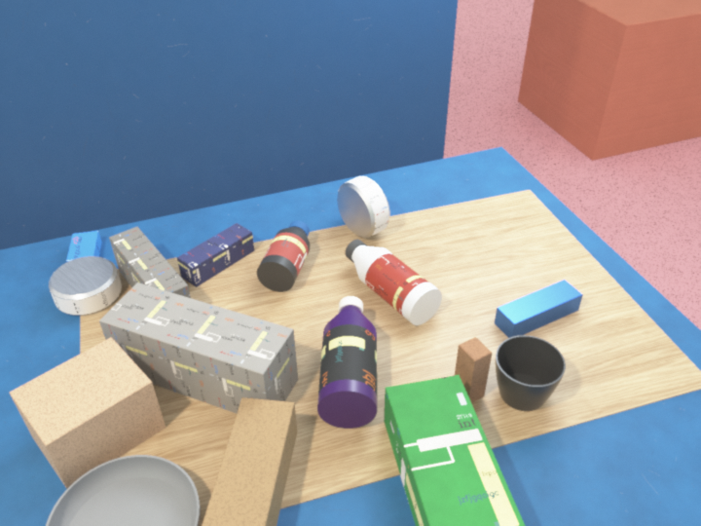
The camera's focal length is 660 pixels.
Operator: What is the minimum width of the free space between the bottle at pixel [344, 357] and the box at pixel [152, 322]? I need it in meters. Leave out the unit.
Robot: 0.027
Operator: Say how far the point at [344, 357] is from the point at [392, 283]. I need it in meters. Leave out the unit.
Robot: 0.150
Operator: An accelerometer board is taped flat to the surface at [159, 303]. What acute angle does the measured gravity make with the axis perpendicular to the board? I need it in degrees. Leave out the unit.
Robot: 0
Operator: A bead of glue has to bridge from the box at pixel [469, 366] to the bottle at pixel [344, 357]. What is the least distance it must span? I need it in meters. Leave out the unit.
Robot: 0.086
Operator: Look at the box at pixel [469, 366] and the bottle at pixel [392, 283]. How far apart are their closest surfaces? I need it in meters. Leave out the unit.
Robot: 0.100
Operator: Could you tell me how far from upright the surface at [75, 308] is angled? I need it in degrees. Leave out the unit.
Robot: 0
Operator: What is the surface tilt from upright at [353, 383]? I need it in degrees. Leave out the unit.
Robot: 77
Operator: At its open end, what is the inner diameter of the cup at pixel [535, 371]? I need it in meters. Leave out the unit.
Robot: 0.070
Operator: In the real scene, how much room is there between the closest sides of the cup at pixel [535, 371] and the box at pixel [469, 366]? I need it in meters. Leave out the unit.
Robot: 0.007
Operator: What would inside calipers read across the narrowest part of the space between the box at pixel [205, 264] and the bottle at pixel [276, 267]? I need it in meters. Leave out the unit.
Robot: 0.033
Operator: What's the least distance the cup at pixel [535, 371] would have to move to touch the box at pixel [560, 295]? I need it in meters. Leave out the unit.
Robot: 0.047
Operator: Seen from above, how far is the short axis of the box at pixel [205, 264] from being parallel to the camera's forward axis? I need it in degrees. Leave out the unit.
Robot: 48
